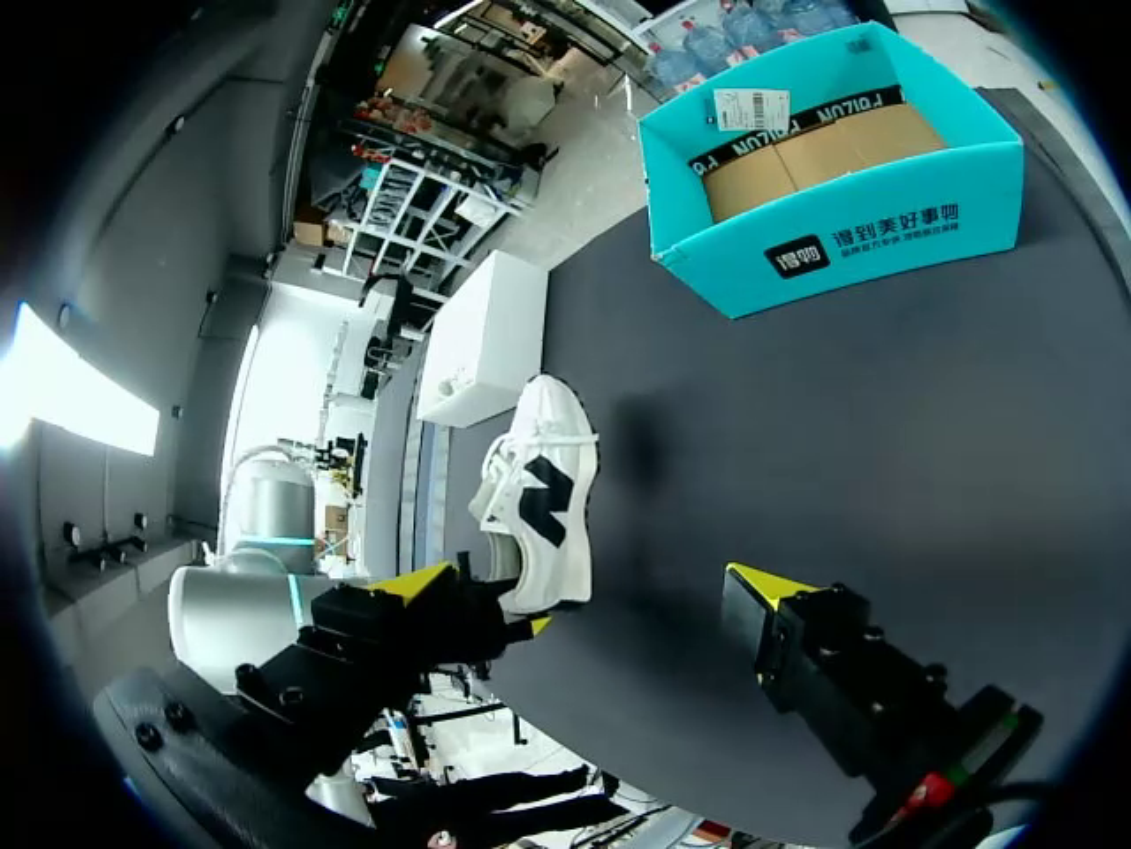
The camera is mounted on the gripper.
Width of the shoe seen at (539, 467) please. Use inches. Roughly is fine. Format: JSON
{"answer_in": 5}
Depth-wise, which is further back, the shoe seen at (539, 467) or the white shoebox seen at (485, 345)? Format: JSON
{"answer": "white shoebox"}
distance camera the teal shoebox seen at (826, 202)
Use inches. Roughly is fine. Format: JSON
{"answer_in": 8}
